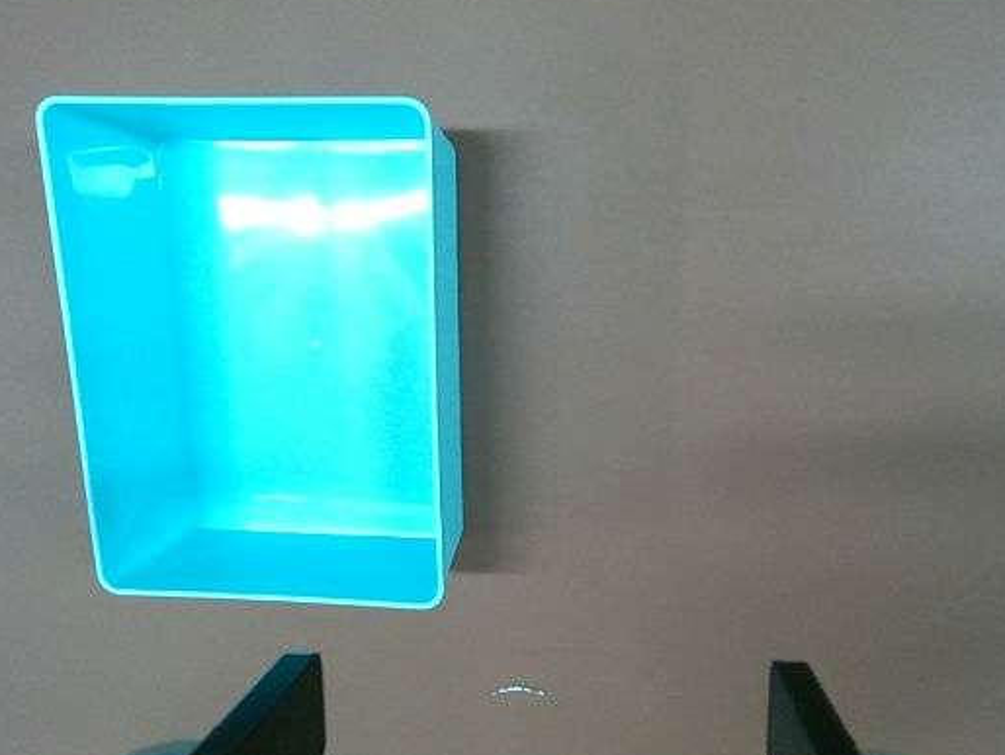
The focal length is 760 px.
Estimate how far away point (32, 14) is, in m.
0.531
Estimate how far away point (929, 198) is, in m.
0.526
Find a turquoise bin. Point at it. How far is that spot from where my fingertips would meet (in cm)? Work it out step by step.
Where the fingertips would meet: pixel (547, 703), depth ≈ 16.4 cm
Turquoise bin: pixel (257, 251), depth ≈ 56.0 cm
Forward = object depth - fingertip depth = 56.0 - 16.4 = 39.6 cm
Right of the fingertips ≈ -24.0 cm
Down from the fingertips ≈ -18.5 cm
Total distance = sqrt(forward^2 + right^2 + down^2) = sqrt(39.6^2 + (-24.0)^2 + (-18.5)^2) = 49.9 cm
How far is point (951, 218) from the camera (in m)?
0.528
